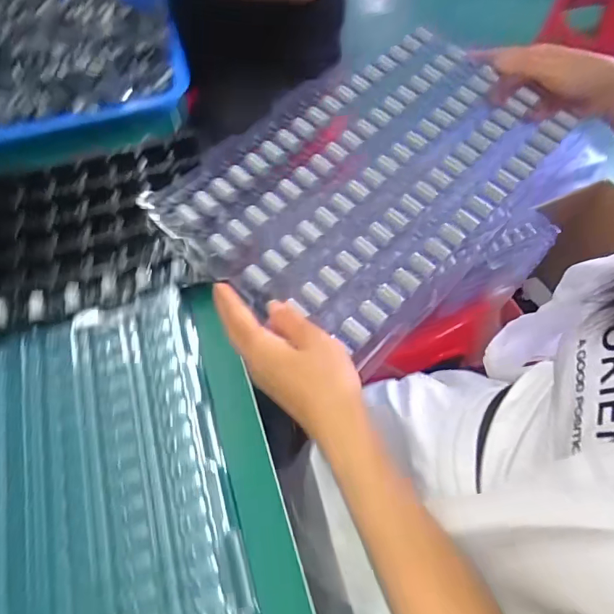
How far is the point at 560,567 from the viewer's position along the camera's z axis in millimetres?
222

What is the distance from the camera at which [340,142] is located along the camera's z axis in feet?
1.355

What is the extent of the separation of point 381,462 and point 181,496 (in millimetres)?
152

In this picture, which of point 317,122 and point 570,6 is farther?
point 570,6

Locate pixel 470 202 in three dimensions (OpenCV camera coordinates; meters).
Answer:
(0.140, -0.090, 0.386)

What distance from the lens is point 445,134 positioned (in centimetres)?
41.6

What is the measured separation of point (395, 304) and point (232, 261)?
0.133 meters

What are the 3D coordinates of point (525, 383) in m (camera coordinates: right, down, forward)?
(0.196, 0.069, 0.406)

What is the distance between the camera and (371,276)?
0.352 meters

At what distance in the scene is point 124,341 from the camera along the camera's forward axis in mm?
399

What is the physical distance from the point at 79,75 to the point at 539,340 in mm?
568

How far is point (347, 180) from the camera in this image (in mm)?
390

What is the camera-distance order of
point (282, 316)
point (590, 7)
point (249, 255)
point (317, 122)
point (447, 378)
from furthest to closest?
point (590, 7) > point (447, 378) > point (317, 122) > point (249, 255) > point (282, 316)

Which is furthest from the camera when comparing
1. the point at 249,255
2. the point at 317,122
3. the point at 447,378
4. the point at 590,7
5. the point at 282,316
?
the point at 590,7

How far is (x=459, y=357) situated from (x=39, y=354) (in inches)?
24.77

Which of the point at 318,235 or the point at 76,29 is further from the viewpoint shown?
the point at 76,29

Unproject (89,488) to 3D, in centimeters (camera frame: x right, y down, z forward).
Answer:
(-16.7, 13.9, 34.7)

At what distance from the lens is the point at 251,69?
78.2 cm

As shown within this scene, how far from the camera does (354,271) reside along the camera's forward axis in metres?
0.354

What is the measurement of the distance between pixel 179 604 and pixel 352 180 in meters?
0.347

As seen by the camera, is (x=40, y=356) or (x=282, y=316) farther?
(x=40, y=356)

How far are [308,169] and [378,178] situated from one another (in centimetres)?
6.1

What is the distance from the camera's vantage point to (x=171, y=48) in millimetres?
576
